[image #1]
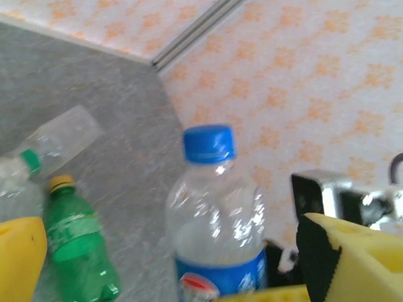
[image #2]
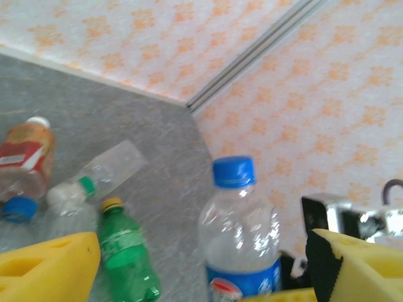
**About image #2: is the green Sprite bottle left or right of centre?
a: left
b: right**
a: left

